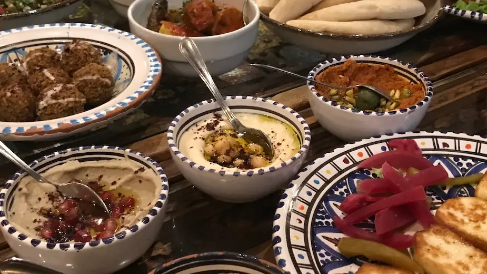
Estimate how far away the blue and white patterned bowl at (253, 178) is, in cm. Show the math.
Endpoints: (167, 143), (310, 143)
True size ≈ 11.1 cm
Size in the image = 310 − 167 = 143 px
Focal length ≈ 570 px
Depth = focal length × true size ÷ size in the image = 570 × 11.1 ÷ 143 = 44.2 cm
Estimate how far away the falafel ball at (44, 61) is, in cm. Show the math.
Endpoints: (23, 63), (60, 55)
True size ≈ 3.7 cm
Size in the image = √((60 − 23)² + (63 − 55)²) = 38 px
Depth = focal length × true size ÷ size in the image = 570 × 3.7 ÷ 38 = 55.5 cm
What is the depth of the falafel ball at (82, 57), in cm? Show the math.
Endpoints: (62, 66), (100, 51)
True size ≈ 4.1 cm
Size in the image = √((100 − 62)² + (66 − 51)²) = 41 px
Depth = focal length × true size ÷ size in the image = 570 × 4.1 ÷ 41 = 57.0 cm
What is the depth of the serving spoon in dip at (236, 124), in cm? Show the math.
Endpoints: (180, 42), (269, 157)
True size ≈ 13.2 cm
Size in the image = √((269 − 180)² + (157 − 42)²) = 145 px
Depth = focal length × true size ÷ size in the image = 570 × 13.2 ÷ 145 = 51.9 cm
